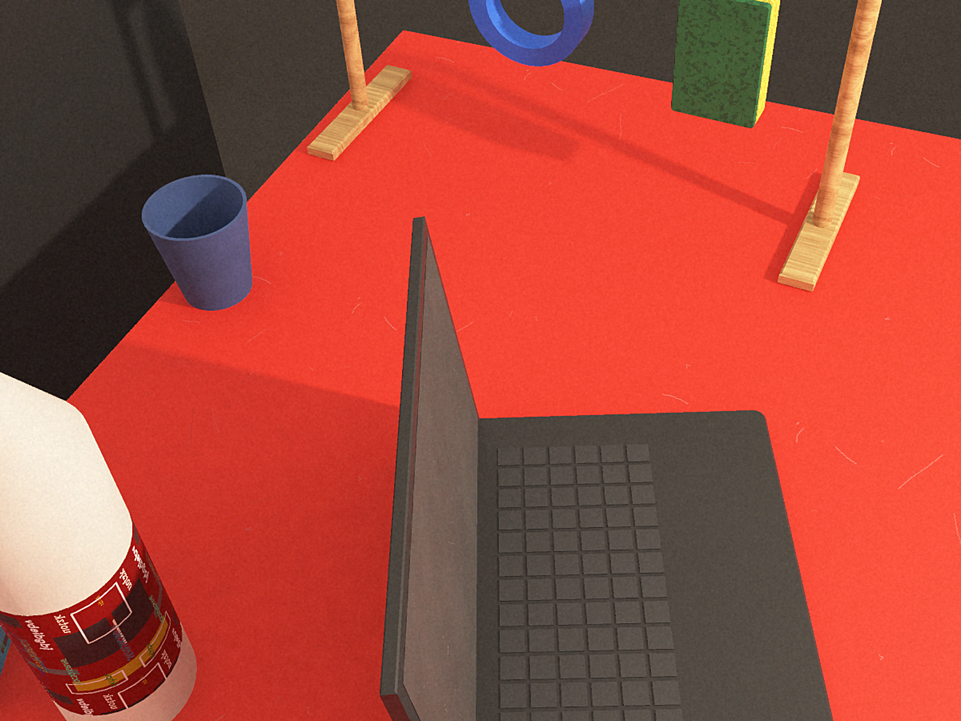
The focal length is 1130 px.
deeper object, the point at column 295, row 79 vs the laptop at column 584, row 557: the point at column 295, row 79
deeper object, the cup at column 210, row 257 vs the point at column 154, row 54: the point at column 154, row 54
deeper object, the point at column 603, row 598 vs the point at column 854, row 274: the point at column 854, row 274
